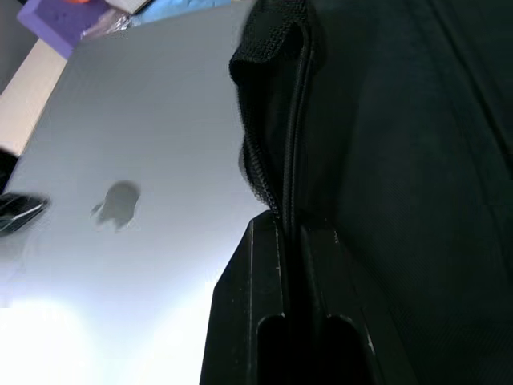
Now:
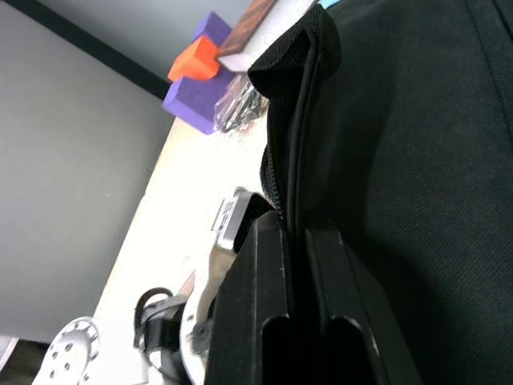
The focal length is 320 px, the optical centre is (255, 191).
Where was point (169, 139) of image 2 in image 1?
[29, 58]
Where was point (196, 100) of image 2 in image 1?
[62, 23]
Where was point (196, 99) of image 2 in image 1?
[62, 21]
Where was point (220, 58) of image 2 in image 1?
out of view
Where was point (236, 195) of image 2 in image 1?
moved
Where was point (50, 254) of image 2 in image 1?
out of view
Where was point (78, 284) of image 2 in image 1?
out of view
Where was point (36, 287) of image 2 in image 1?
out of view
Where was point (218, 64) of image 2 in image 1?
out of view
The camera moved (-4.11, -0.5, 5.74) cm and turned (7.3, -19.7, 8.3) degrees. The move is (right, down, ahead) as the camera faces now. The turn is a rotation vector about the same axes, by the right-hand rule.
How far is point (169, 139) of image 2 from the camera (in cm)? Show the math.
Same point in image 1: (29, 58)
Lens distortion: small
With the camera's turn undone = (29, 58) rotated by (-7.3, 19.7, -8.3) degrees = (160, 140)
Parallax in x = 160 − 169 = -9 px, too small to triangulate
Depth ≈ 75.7 cm
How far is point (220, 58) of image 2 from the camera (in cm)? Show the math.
Same point in image 1: out of view, so can't triangulate
Depth ≈ 49.5 cm
